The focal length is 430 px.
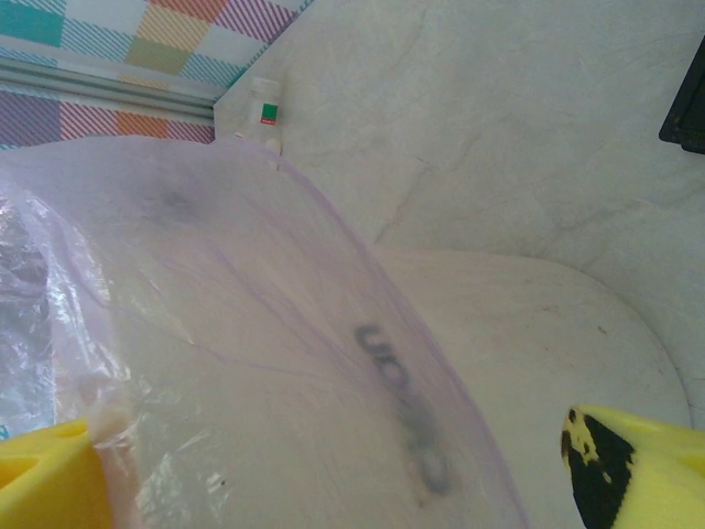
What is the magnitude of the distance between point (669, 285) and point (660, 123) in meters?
0.10

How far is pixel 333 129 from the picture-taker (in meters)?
0.53

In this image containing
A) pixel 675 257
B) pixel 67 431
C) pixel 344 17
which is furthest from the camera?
pixel 344 17

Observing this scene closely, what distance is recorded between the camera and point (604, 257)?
0.29 metres

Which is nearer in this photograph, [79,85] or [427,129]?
[427,129]

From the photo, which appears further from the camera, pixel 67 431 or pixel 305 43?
pixel 305 43

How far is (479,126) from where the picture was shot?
1.194ft

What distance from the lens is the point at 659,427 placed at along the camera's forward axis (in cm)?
7.8

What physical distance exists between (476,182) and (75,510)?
354 mm

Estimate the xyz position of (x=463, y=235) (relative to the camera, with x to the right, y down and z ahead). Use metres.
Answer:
(0.102, -0.027, 0.381)

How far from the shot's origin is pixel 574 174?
30.4 cm

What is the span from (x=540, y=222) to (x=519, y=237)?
0.02 metres

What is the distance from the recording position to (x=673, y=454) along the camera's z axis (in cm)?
6.8

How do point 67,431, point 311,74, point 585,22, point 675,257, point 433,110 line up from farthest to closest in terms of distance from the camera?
1. point 311,74
2. point 433,110
3. point 585,22
4. point 675,257
5. point 67,431

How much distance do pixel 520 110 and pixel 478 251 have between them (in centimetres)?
11.6

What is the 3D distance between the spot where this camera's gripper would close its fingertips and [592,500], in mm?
48

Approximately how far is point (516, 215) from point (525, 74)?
0.11 meters

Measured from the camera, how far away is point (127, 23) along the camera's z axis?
616 mm

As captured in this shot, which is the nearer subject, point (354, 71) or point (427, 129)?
point (427, 129)

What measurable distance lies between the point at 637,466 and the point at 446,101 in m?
0.37

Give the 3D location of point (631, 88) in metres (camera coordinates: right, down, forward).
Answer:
(0.182, -0.113, 0.274)

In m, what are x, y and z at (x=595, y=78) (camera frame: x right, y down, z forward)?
(0.168, -0.127, 0.291)

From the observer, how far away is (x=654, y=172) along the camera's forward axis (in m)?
0.27

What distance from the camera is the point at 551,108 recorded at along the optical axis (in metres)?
0.32

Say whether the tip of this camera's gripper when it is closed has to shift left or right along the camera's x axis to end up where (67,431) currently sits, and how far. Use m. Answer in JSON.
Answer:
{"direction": "left", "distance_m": 0.053}

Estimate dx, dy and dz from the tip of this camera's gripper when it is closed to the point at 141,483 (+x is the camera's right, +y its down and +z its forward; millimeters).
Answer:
(-38, 4, -16)

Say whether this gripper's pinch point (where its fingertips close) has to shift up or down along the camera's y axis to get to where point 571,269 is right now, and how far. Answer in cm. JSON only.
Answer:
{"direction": "up", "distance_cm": 3.3}
